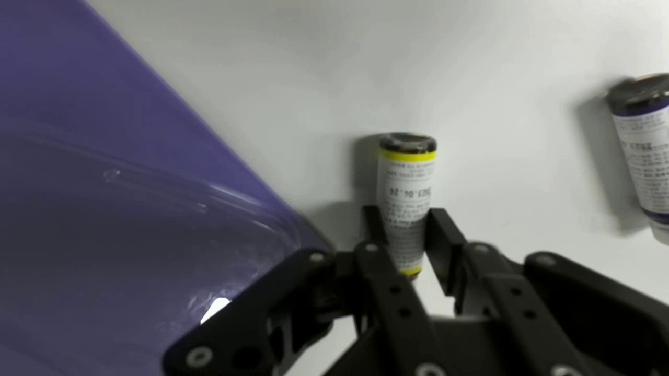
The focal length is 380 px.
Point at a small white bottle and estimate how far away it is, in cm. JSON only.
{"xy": [406, 183], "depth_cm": 15.5}
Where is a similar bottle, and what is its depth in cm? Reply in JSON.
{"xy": [647, 156], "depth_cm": 15.7}
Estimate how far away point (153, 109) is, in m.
0.163
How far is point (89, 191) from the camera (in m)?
0.175
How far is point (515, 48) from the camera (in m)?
0.158
